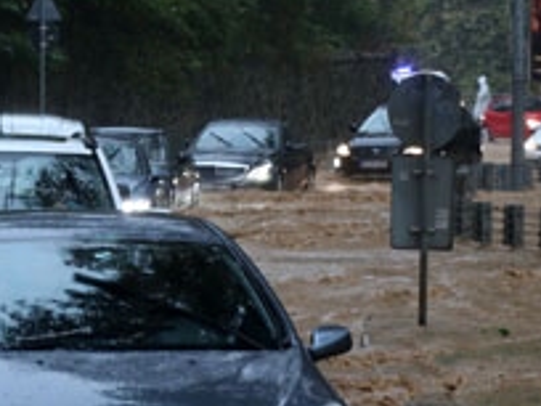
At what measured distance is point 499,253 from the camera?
34959 mm

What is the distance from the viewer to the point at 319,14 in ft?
252

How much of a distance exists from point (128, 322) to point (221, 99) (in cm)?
5910

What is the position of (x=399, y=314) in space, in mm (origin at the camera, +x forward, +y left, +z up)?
(25765, -1110, -964)

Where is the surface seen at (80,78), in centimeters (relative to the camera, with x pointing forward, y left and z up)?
(6171, 394, 260)

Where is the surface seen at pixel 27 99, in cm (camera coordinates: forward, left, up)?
(5876, 481, 205)

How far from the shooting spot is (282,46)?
73981 millimetres

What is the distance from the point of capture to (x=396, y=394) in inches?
740

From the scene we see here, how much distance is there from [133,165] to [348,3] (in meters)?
42.6

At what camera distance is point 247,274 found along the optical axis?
12156 mm

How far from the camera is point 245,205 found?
46.6 meters

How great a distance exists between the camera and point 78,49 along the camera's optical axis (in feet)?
199

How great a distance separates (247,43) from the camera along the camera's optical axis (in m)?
70.4

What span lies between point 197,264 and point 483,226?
24636 millimetres

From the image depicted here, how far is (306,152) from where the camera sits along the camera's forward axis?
53.6 m

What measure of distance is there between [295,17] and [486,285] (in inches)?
1732
